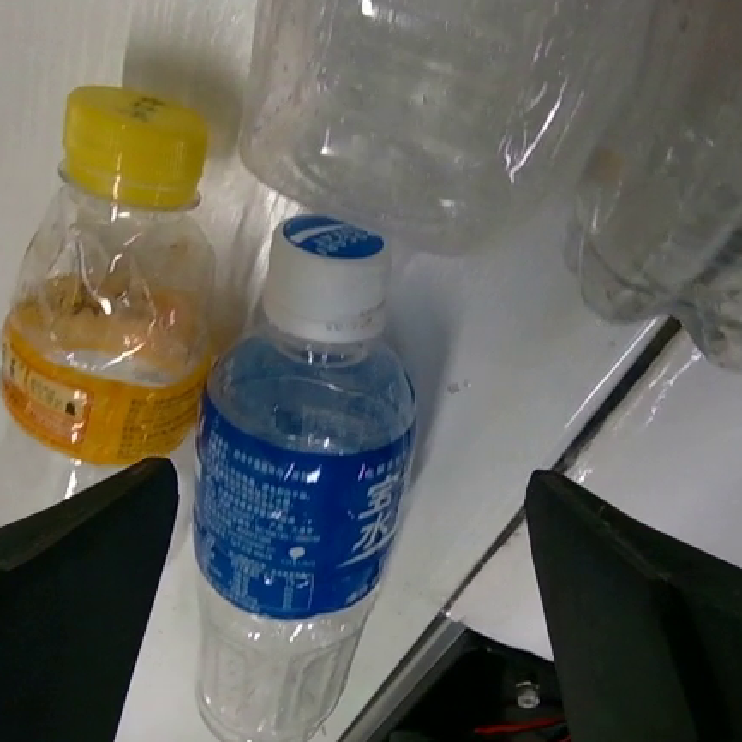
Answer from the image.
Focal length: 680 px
If the gripper ignored the item closer to the image's top edge, which of the blue-labelled bottle at (304, 437) or the yellow cap at (137, 146) would it pick?

The blue-labelled bottle

If this camera image were flipped horizontally twice, which side of the yellow cap at (137, 146) would the blue-labelled bottle at (304, 437) be on: left or right?

Right

If the left half of the photo were blacked out, could you still see the yellow-labelled bottle at (107, 348)?

No

In Hebrew reading order, which of the yellow cap at (137, 146) or the blue-labelled bottle at (304, 437) would be read last?

The yellow cap

Was the camera aimed too far left to have the yellow-labelled bottle at (107, 348) centred?

No

